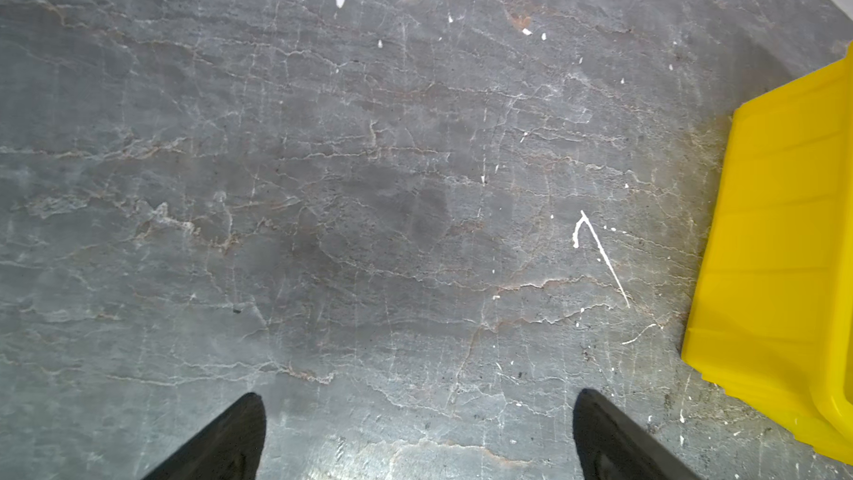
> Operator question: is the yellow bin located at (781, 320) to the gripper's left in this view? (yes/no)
no
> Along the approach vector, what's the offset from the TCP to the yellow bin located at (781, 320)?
~78 millimeters
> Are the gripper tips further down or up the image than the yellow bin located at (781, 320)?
down
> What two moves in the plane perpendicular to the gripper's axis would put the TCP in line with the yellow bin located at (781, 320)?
right 209 millimeters, down 34 millimeters
